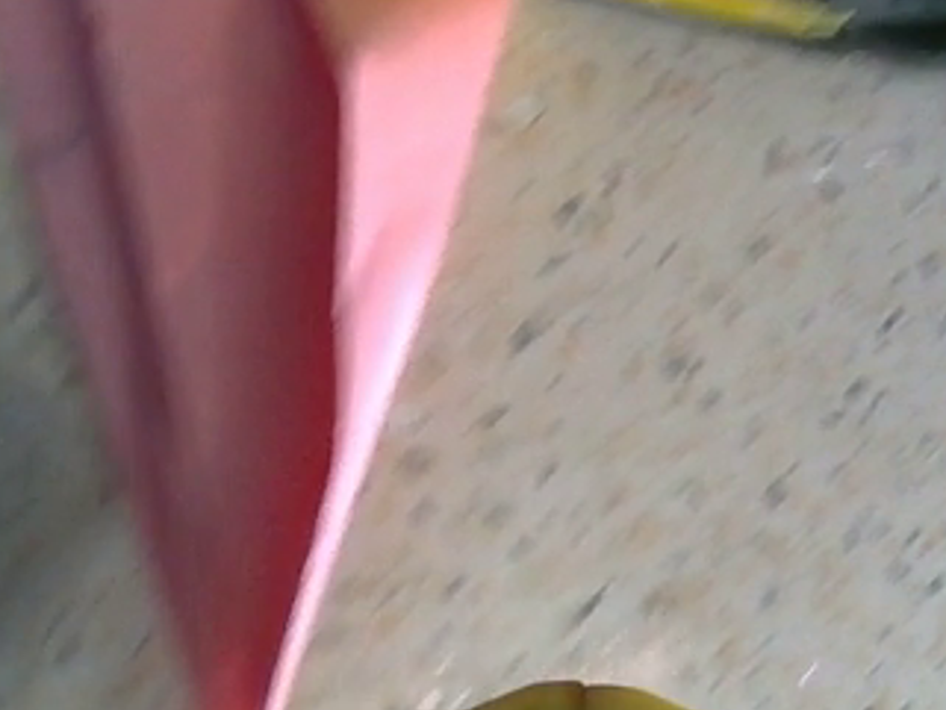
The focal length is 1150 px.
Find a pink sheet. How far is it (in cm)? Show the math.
Position in the image: (249, 75)
Edges: (16, 136), (430, 274)
Size in pixels = sqrt((430 - 16)^2 + (274 - 136)^2) = 436 px
Real size: about 4.7 cm
Distance = focal length * real size / size in pixels = 1150 * 4.7 / 436 = 12.4 cm
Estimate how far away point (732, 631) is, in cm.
15.8
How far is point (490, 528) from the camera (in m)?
0.141
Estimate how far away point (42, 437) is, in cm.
11.6
